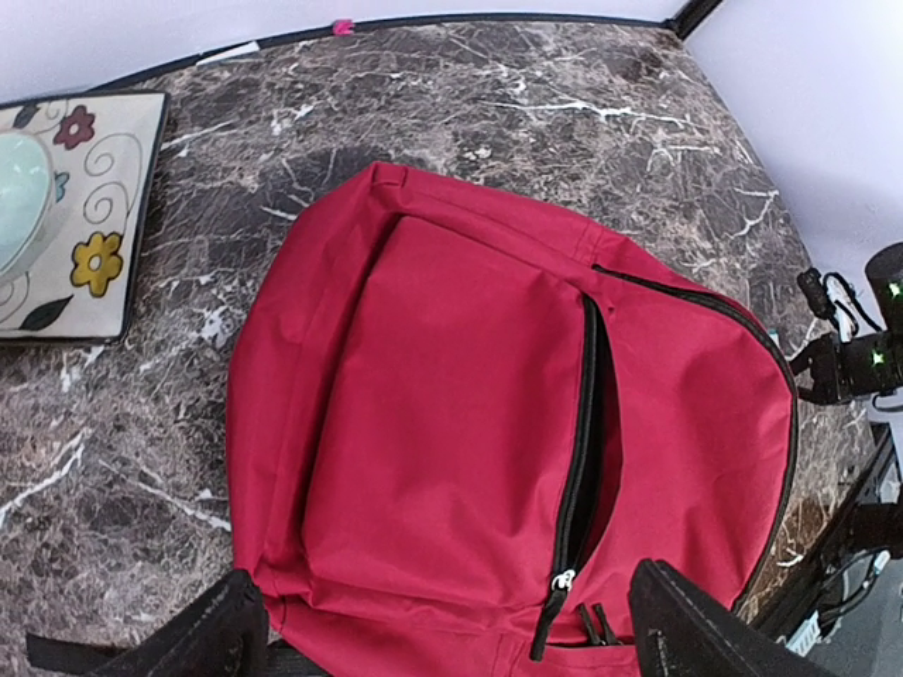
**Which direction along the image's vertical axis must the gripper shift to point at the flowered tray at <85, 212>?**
Up.

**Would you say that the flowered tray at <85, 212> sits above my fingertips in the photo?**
Yes.

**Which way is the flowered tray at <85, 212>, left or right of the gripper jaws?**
Left.

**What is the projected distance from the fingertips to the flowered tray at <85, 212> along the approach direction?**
About 0.230 m.

